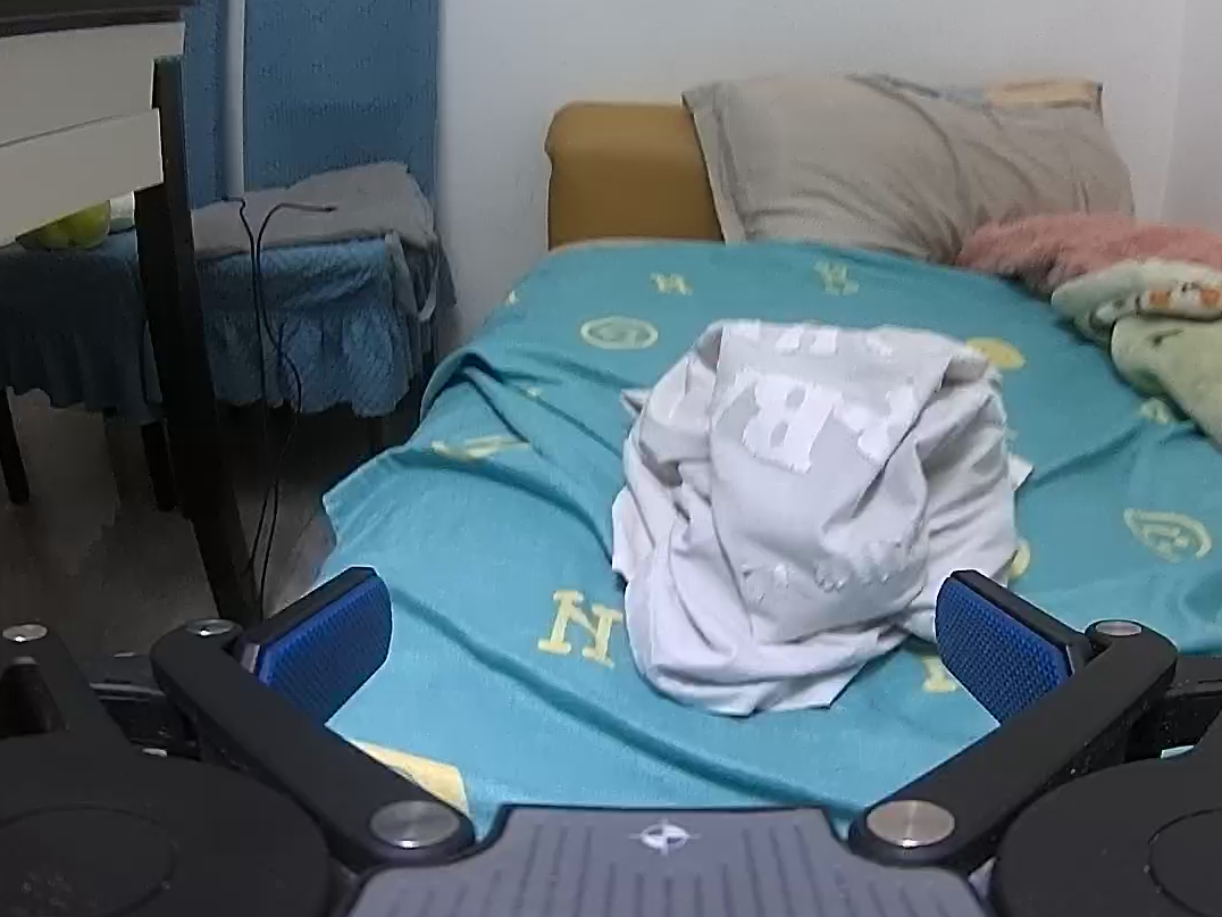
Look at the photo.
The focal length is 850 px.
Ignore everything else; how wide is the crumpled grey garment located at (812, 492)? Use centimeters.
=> 23.8 cm
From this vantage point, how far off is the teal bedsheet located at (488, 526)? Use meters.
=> 0.517 m
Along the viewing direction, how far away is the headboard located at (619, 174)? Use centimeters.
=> 124.3 cm
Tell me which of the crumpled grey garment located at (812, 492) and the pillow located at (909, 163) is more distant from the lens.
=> the pillow
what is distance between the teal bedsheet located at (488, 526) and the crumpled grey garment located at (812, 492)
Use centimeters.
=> 21.0 cm
